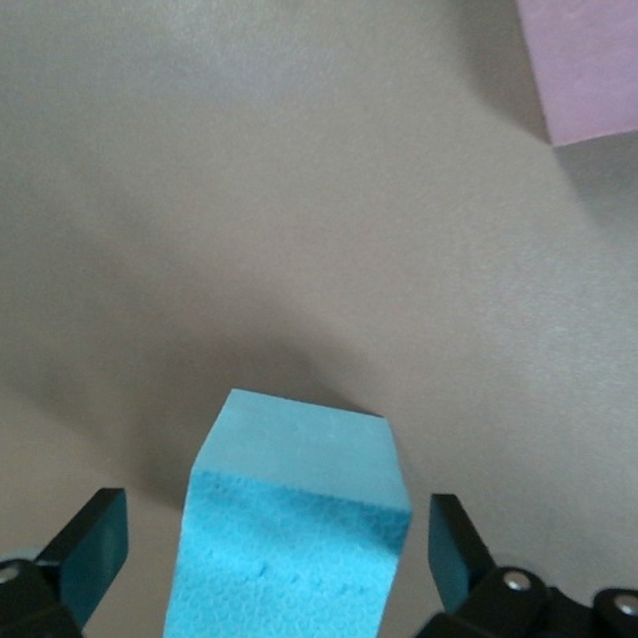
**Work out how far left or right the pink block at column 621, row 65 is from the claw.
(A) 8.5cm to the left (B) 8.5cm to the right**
B

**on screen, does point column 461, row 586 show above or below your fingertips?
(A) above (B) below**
B

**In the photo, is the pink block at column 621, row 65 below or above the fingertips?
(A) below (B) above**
B

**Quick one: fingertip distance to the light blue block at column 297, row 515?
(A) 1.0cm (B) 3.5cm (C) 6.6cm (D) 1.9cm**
B

